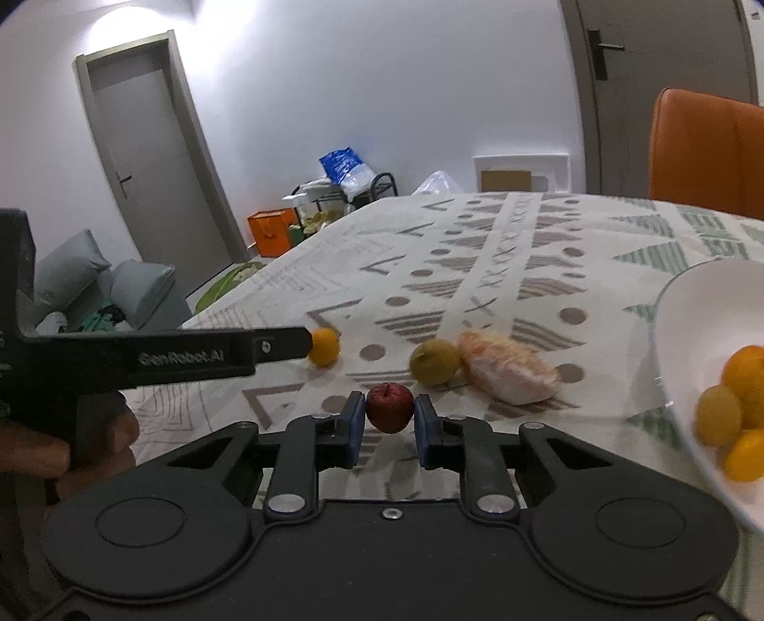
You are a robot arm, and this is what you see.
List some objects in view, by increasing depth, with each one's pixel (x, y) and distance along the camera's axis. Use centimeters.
1. pink and white lump: [502, 366]; 17.4 cm
2. green round fruit: [435, 361]; 19.0 cm
3. orange fruit: [325, 350]; 23.2 cm
4. grey cushion: [138, 288]; 130.4 cm
5. white plastic bag: [439, 182]; 155.3 cm
6. blue and white bag: [344, 167]; 178.7 cm
7. grey door: [166, 213]; 213.9 cm
8. orange box: [269, 229]; 238.1 cm

